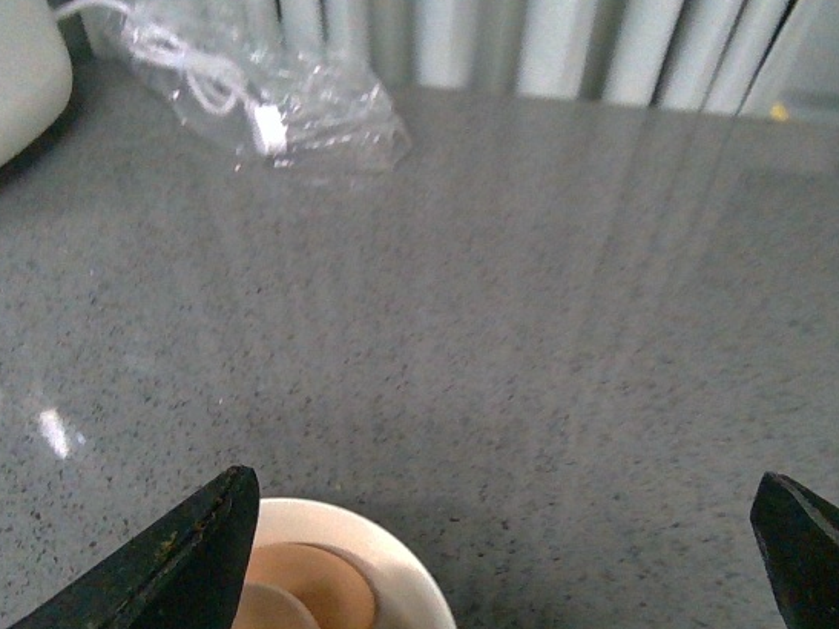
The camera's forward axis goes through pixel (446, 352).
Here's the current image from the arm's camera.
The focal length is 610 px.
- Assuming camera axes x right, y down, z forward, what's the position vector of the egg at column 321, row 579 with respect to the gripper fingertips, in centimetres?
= -4.5, 4.3, 7.7
